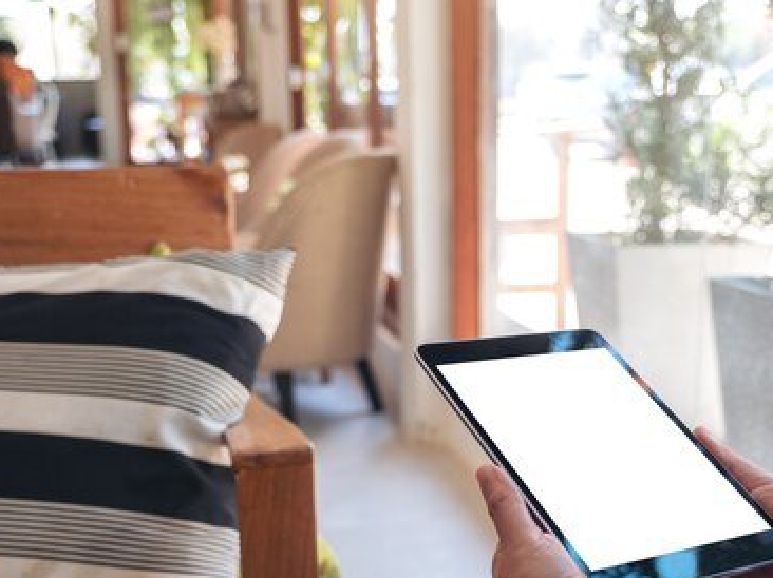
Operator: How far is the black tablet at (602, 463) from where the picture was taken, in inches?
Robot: Around 46.1 in.
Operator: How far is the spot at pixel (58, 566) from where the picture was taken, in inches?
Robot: Around 57.3 in.
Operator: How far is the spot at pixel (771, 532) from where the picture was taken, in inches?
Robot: Around 46.2 in.
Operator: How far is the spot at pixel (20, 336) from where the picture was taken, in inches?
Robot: Around 60.7 in.
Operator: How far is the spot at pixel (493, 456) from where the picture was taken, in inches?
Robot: Around 45.6 in.
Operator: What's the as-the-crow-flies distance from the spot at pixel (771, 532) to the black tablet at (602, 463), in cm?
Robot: Roughly 11.6 cm in a straight line.
